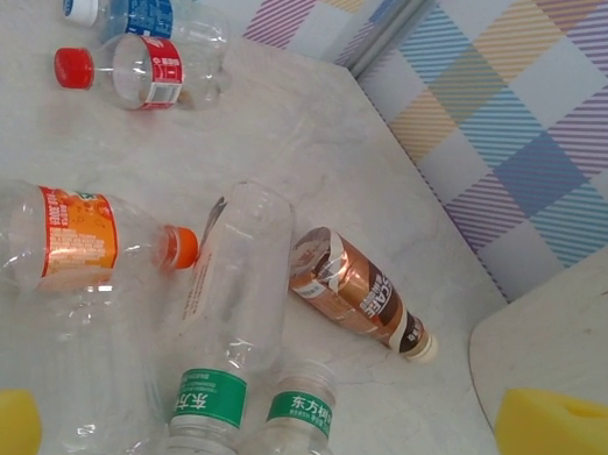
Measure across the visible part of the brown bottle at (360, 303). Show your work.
Real size ≈ 5.7 cm
Edges: (342, 327), (384, 273)
Size in the image = sqrt((384 - 342)^2 + (327 - 273)^2) = 68 px
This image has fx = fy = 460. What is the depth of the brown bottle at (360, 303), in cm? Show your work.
Depth = focal length * real size / size in the image = 460 * 5.7 / 68 = 38.6 cm
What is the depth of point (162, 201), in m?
0.372
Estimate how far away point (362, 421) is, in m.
0.359
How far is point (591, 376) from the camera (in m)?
0.384
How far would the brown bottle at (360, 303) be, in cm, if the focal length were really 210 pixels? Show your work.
Depth = focal length * real size / size in the image = 210 * 5.7 / 68 = 17.6 cm
